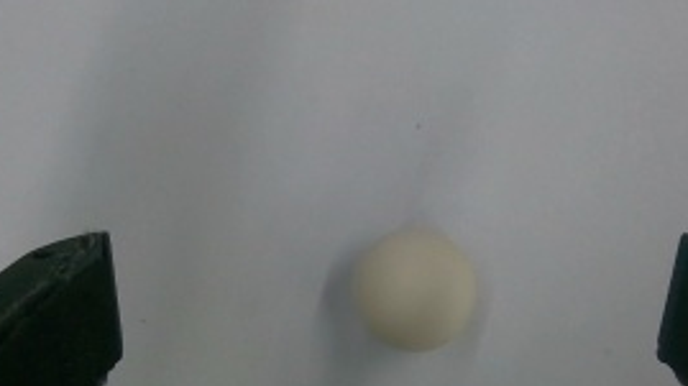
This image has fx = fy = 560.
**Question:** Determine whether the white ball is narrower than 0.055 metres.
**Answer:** yes

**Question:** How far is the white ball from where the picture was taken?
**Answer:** 0.167 metres

